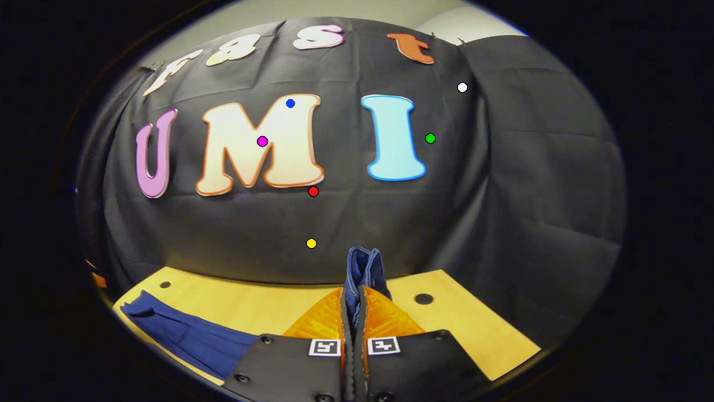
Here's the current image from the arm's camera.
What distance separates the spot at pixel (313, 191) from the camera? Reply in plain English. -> 56.7 centimeters from the camera.
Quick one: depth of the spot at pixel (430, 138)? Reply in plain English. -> Somewhere near 58.3 centimeters.
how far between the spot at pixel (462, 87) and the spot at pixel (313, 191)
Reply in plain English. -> I'd say 78.5 centimeters.
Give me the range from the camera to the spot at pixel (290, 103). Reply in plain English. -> I'd estimate 51.5 centimeters.
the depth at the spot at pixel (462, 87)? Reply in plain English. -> The spot at pixel (462, 87) sits about 55.1 centimeters away.
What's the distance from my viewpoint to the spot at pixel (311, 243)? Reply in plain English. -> Roughly 59.3 centimeters.
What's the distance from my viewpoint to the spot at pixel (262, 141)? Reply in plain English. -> The camera is 52.9 centimeters from the spot at pixel (262, 141).
